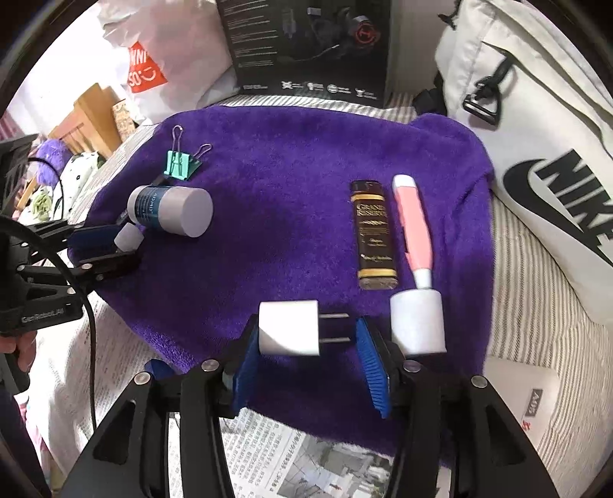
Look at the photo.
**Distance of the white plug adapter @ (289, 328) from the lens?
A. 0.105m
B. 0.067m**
A

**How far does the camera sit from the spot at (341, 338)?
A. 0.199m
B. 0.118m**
B

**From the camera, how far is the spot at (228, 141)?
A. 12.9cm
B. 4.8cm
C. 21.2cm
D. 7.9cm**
C

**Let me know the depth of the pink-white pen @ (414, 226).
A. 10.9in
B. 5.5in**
B

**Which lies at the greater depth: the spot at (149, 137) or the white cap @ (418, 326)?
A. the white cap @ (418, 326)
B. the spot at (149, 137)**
B

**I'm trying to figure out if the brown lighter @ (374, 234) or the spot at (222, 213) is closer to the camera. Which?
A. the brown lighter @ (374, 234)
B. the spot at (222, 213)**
A

